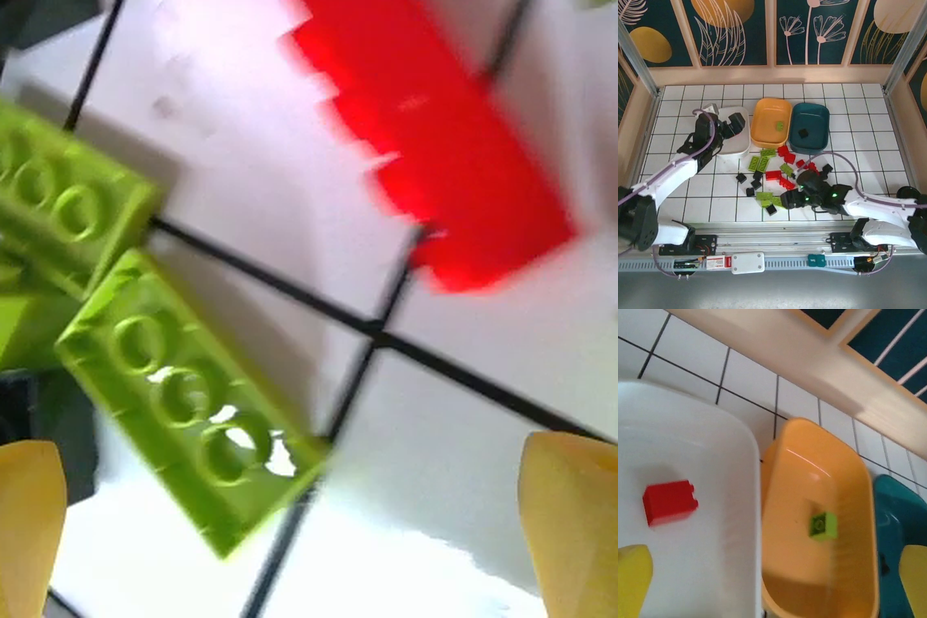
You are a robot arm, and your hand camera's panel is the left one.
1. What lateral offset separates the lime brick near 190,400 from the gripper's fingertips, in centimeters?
Should be 2.1 cm left.
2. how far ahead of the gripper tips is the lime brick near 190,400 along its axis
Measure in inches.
1.7 in ahead.
